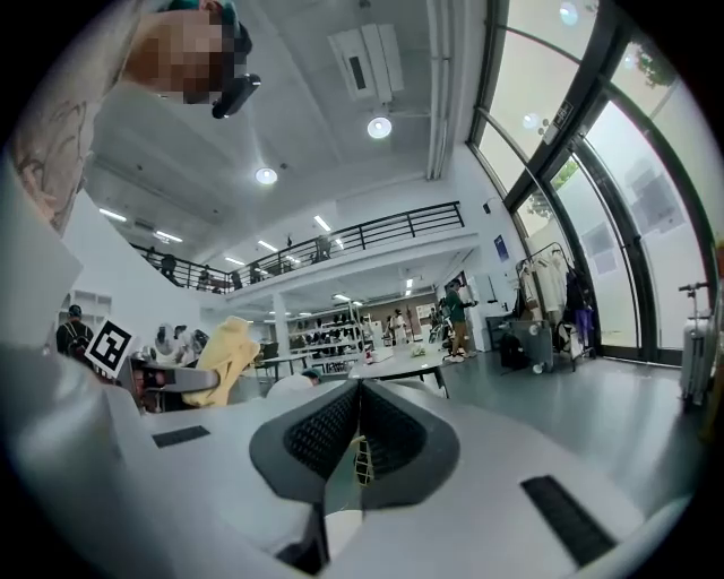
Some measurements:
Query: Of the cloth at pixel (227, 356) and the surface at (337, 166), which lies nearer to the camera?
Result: the cloth at pixel (227, 356)
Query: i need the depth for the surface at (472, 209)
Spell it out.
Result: three hundred thirty centimetres
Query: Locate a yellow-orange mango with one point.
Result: not in view
